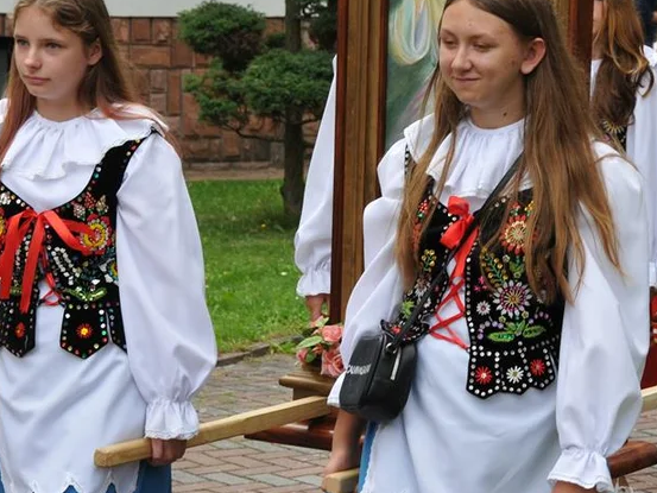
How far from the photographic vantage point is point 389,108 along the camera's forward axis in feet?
18.1

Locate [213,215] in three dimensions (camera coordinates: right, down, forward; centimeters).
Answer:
(-92, -25, 1463)

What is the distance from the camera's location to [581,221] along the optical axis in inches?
147

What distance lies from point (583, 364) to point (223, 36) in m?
10.6

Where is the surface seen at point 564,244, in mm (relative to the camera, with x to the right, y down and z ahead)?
(479, -5, 3702)

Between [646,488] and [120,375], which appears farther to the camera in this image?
[646,488]

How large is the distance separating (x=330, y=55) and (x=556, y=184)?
34.6ft

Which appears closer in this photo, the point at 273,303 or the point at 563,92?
the point at 563,92

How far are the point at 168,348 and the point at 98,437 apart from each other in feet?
0.88

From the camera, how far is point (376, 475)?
3.90 meters

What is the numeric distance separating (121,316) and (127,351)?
0.27 feet

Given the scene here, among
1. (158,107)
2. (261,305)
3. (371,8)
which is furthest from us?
(158,107)

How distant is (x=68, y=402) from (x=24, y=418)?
117 mm

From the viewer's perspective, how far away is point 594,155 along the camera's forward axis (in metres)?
3.81

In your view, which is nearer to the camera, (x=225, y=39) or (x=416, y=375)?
(x=416, y=375)

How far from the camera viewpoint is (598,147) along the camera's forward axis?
12.6ft

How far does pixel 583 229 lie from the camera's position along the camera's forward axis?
3.74 m

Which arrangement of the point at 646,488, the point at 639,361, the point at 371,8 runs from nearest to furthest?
the point at 639,361 → the point at 371,8 → the point at 646,488

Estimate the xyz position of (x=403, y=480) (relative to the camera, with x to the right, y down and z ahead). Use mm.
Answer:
(157, 491, 3867)

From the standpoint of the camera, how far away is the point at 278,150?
17.9 meters

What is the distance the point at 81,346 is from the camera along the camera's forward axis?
430 centimetres

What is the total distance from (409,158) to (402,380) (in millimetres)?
523

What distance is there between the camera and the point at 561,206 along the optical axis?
3.72m
